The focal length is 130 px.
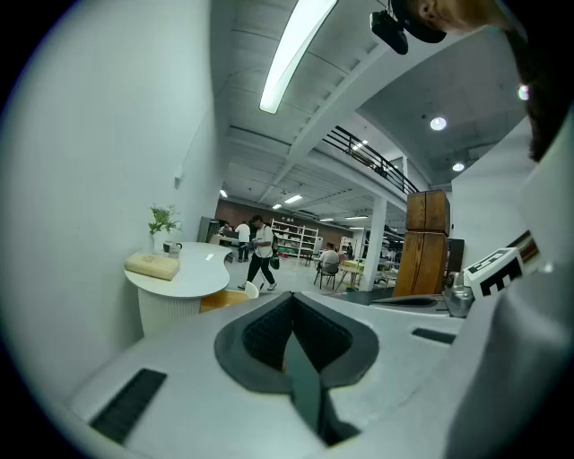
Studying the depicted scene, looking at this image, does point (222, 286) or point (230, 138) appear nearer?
point (222, 286)

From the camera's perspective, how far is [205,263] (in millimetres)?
769

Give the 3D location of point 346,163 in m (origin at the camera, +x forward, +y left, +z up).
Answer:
(2.429, -1.137, 1.256)

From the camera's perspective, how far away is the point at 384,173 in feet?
11.074

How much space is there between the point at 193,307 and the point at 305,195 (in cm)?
454.2

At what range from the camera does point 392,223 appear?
4.557m

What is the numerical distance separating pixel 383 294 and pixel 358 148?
3748 millimetres

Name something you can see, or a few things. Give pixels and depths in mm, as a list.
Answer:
- drawer (223,300): 735 mm

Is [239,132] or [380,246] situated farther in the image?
[380,246]

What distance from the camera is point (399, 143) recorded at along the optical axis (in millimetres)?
3534

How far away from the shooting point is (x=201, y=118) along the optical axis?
889 mm

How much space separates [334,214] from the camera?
5.173m

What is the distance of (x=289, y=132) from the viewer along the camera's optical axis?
6.106 feet

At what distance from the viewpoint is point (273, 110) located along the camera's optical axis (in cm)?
111.7

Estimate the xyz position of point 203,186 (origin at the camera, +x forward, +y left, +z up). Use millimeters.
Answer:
(1564, 1133, 523)

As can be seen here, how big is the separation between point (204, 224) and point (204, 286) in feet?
5.368

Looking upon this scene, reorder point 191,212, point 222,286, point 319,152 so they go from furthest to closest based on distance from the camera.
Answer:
point 319,152 > point 191,212 > point 222,286

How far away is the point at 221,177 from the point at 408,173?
6298 mm
